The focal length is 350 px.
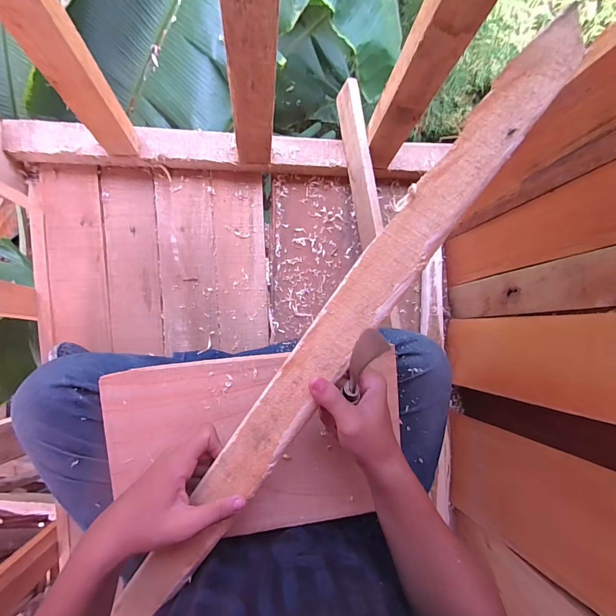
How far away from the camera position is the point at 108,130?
1.642 feet

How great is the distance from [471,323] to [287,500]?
1.369ft

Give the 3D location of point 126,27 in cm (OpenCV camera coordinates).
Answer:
(-51.7, -78.3, 108.0)

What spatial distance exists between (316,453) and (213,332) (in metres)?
0.30

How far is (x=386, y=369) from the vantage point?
1.326 feet

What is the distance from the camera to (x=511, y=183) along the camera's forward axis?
491 millimetres

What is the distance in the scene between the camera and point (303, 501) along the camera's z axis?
39.2cm

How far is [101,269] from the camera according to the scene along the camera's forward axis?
23.21 inches

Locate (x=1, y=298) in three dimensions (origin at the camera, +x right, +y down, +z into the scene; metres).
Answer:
(-0.431, -0.009, 0.493)

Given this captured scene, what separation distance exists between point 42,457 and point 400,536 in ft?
1.26

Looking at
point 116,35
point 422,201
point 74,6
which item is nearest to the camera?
point 422,201

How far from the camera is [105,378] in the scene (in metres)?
0.35

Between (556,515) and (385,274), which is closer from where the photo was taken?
(385,274)

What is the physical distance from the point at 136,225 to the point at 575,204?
618 mm

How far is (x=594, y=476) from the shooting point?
366 mm

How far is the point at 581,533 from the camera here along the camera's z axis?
37.6 centimetres

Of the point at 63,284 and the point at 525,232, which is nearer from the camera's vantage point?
the point at 525,232

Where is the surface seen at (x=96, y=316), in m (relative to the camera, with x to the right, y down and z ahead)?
(-0.353, 0.018, 0.583)

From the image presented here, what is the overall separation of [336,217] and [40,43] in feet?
1.41

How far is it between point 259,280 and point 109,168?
0.984 ft

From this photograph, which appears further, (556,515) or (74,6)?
(74,6)

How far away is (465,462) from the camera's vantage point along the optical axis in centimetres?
58.0

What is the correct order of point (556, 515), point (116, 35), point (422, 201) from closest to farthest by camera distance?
point (422, 201), point (556, 515), point (116, 35)
